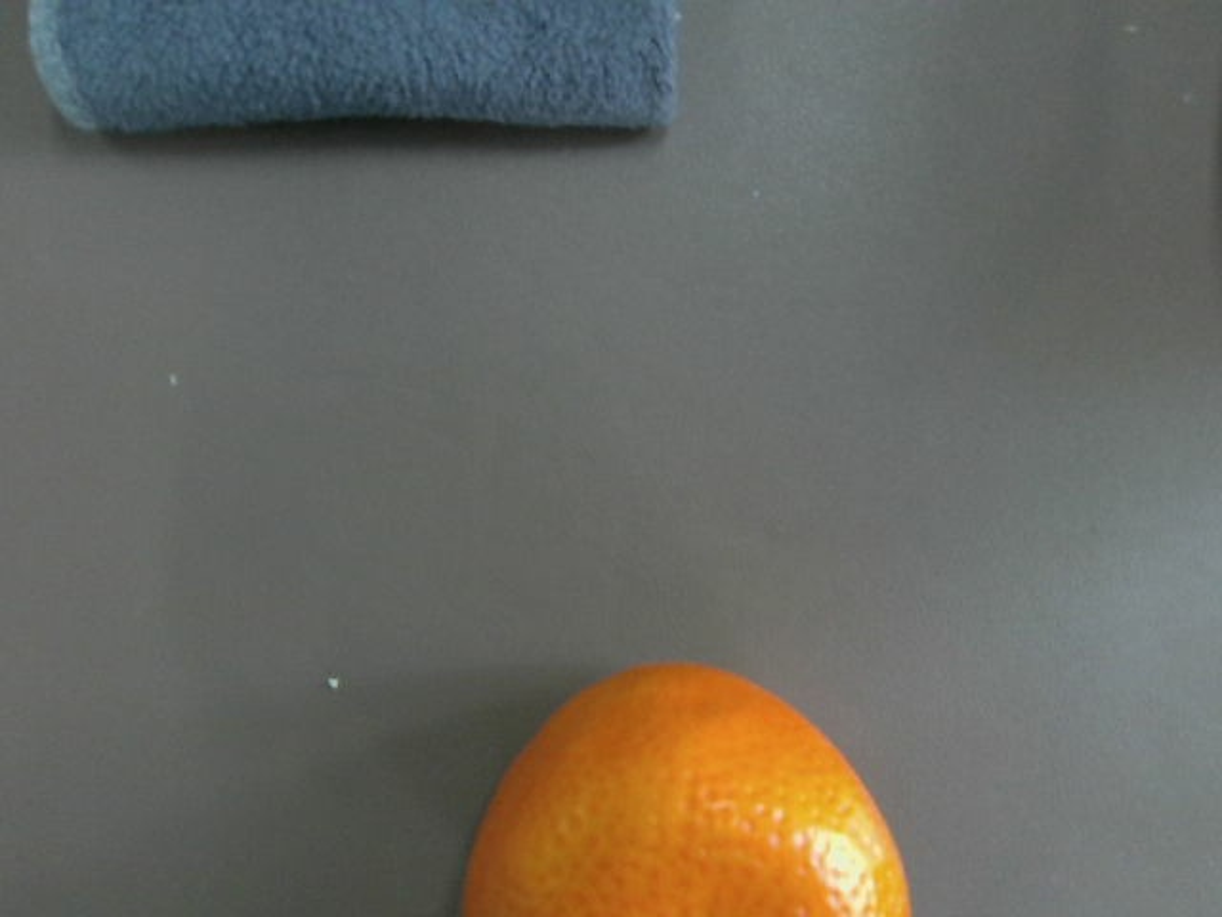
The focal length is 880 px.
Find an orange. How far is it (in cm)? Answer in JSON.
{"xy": [676, 793], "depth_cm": 12.4}
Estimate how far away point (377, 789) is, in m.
0.174
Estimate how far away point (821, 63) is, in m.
0.184
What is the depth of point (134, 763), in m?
0.173
